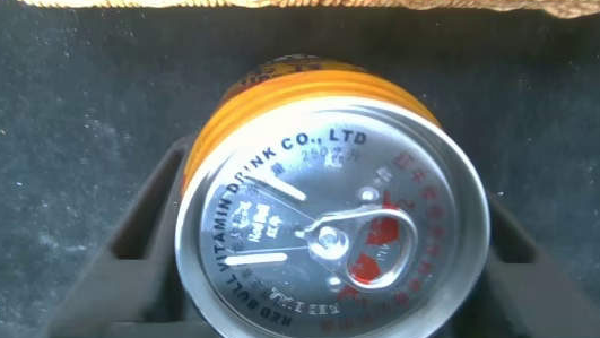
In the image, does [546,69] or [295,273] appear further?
[546,69]

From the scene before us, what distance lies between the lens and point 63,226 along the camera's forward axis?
0.157 metres

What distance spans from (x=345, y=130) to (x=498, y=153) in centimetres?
11.2

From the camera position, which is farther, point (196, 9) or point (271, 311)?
point (196, 9)

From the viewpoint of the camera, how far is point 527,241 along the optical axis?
0.090 meters

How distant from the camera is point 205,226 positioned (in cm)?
7.9

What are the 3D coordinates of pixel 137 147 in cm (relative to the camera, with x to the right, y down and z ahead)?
(-6.7, -0.9, 14.7)

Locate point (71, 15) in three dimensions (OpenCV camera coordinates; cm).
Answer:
(-8.4, -5.6, 12.8)

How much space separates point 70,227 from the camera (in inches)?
6.20

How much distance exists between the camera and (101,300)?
71mm

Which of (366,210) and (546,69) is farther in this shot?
(546,69)

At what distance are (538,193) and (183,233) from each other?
0.158 m

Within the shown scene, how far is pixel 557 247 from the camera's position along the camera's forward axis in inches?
6.99

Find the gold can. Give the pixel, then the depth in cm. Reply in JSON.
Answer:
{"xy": [323, 222], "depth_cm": 8.0}

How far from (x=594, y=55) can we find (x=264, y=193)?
0.491 ft

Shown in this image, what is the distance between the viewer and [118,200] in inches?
6.09

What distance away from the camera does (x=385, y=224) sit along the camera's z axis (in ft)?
0.267

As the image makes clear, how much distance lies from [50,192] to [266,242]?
12.2cm
